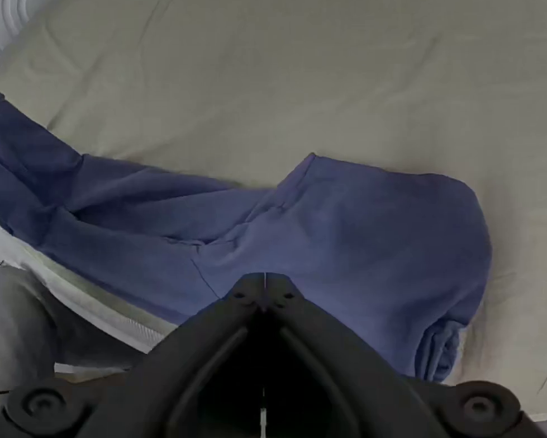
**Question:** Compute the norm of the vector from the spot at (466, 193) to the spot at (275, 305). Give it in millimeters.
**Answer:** around 201 mm

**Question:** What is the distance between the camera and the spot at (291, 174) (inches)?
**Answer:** around 11.0 in

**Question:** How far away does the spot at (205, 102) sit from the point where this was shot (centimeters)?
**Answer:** around 36.7 cm

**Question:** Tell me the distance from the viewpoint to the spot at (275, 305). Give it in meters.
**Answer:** around 0.089 m

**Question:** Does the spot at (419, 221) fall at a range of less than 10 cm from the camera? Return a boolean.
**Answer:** false

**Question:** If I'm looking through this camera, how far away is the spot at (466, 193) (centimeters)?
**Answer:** around 21.9 cm

